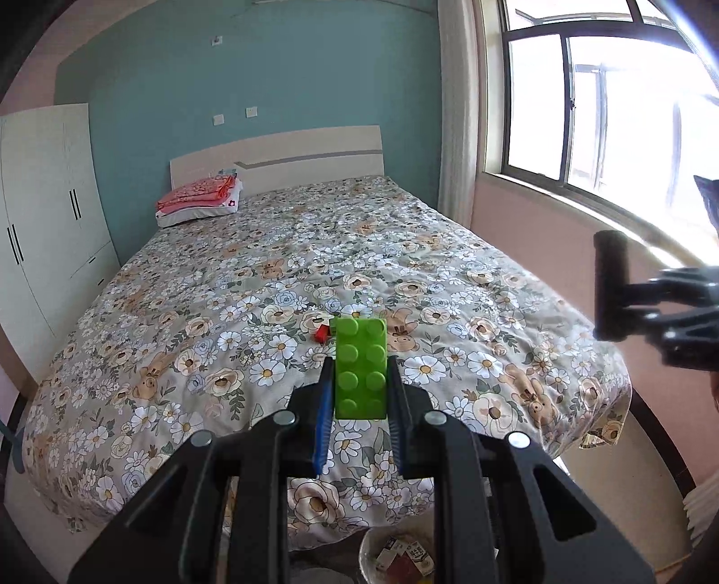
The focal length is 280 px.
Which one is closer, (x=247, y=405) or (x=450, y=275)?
(x=247, y=405)

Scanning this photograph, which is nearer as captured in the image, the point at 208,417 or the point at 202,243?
the point at 208,417

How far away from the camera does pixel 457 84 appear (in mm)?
1524

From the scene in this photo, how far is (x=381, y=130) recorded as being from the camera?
2.03 meters

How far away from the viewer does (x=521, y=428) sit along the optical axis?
0.40m

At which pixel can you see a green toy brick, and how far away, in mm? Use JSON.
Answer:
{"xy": [361, 366], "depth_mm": 108}

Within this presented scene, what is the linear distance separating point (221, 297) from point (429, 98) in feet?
7.72

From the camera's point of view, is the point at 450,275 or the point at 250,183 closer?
the point at 450,275

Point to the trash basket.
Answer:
[373,553]

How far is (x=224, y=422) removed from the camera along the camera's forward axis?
430mm

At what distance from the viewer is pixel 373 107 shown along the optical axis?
191.1 cm

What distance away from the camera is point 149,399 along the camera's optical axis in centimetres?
45.2

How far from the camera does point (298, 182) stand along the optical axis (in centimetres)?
205.0

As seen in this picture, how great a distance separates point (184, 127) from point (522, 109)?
8.739 ft

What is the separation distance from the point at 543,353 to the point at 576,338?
0.465 ft

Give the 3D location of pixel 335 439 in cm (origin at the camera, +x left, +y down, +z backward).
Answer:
(4.4, 22.8, -40.4)

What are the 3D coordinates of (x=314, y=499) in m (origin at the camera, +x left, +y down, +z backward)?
(0.074, 0.309, -0.336)

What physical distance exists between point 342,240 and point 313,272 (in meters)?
0.29

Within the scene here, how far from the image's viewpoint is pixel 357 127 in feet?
6.45
